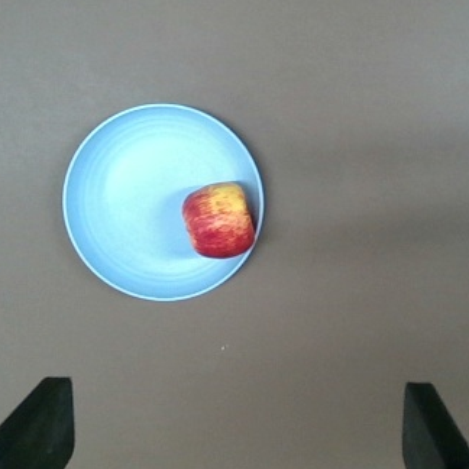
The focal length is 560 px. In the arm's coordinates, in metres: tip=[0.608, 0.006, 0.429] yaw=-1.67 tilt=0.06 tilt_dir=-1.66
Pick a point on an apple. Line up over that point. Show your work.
Apple: at (217, 219)
Spot straight below the gripper: (240, 237)
Error right in the picture ≈ -0.020 m
Error up in the picture ≈ 0.018 m
Picture right, in the arm's axes = (cos(yaw), sin(yaw)) = (cos(-1.67), sin(-1.67)) = (-0.099, -0.995)
Picture up, in the arm's axes = (-sin(yaw), cos(yaw)) = (0.995, -0.099)
Move = error right * picture right + error up * picture up = -0.020 * (-0.099, -0.995) + 0.018 * (0.995, -0.099) = (0.020, 0.018) m
New position = tip + move = (0.608, 0.006) + (0.020, 0.018) = (0.628, 0.024) m
Length of the move = sqrt(0.020^2 + 0.018^2) = 0.027 m
Lined up before the move (within 0.02 m)? 0.027 >= 0.02, so no
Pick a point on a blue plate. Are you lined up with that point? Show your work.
Blue plate: at (133, 171)
Spot straight below the gripper: (240, 237)
Error right in the picture ≈ -0.107 m
Error up in the picture ≈ 0.061 m
Picture right, in the arm's axes = (cos(yaw), sin(yaw)) = (cos(-1.67), sin(-1.67)) = (-0.099, -0.995)
Picture up, in the arm's axes = (-sin(yaw), cos(yaw)) = (0.995, -0.099)
Move = error right * picture right + error up * picture up = -0.107 * (-0.099, -0.995) + 0.061 * (0.995, -0.099) = (0.071, 0.100) m
New position = tip + move = (0.608, 0.006) + (0.071, 0.100) = (0.679, 0.106) m
Length of the move = sqrt(0.071^2 + 0.100^2) = 0.123 m
Lined up (within 0.02 m)? 0.123 >= 0.02, so no
